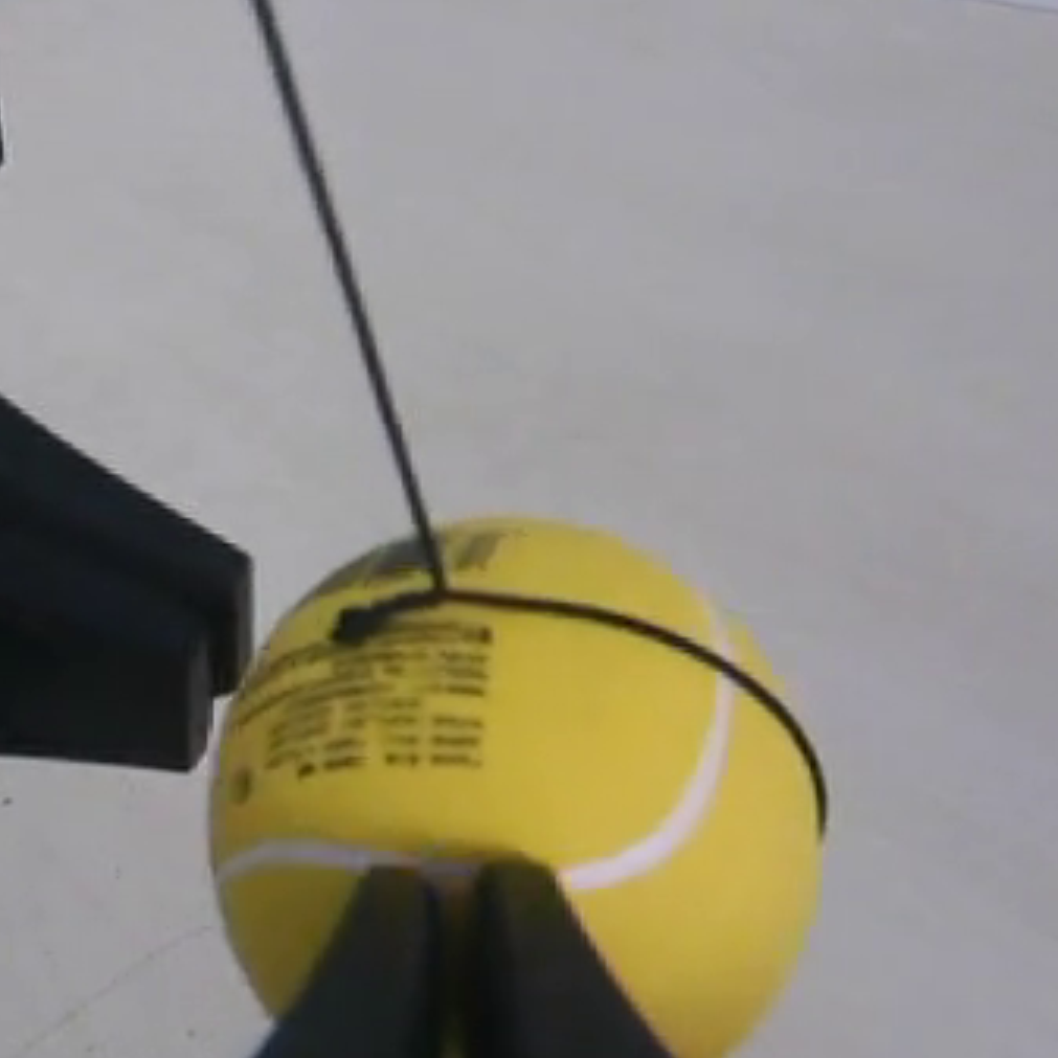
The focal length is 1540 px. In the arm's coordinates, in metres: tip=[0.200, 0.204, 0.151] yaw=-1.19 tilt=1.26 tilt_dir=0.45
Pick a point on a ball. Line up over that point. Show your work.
Ball: pixel (516, 798)
Going straight down, the gripper lands at: (459, 974)
Error right in the picture ≈ 0.007 m
Error up in the picture ≈ 0.004 m
Picture right, in the arm's axes = (cos(yaw), sin(yaw)) = (cos(-1.19), sin(-1.19)) = (0.372, -0.928)
Picture up, in the arm's axes = (-sin(yaw), cos(yaw)) = (0.928, 0.372)
Move = error right · picture right + error up · picture up = 0.007 · (0.372, -0.928) + 0.004 · (0.928, 0.372) = (0.006, -0.005) m
New position = tip + move = (0.200, 0.204) + (0.006, -0.005) = (0.206, 0.199) m
Length of the move = √(0.006² + (-0.005)²) = 0.008 m
Already lined up (within 0.02 m)? 0.008 < 0.02, so yes
